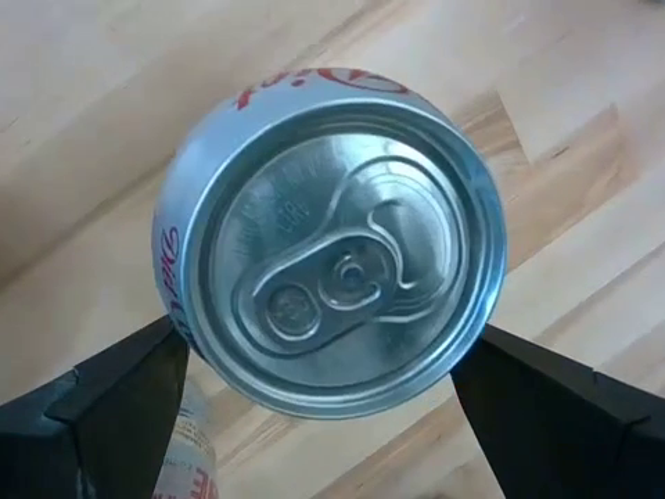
(1) Is the can seen at column 327, row 236 less than 8 centimeters from where the fingers end? Answer yes or no.
Solution: yes
